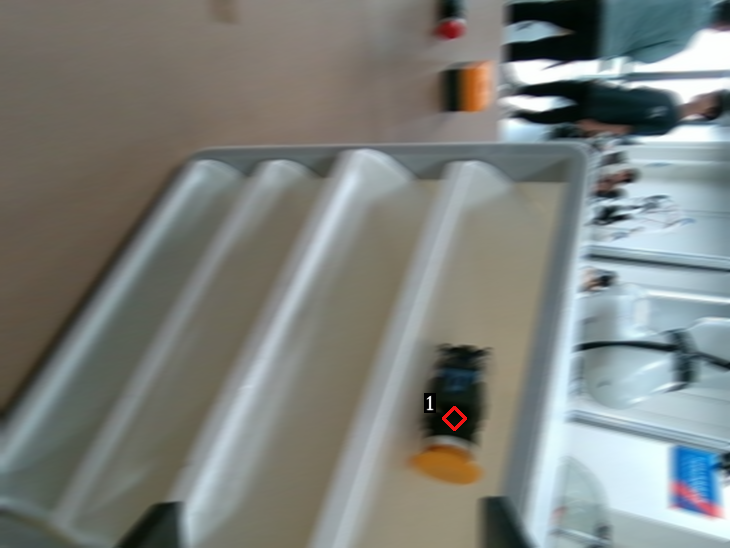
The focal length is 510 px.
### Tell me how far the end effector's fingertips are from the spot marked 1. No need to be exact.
133 millimetres

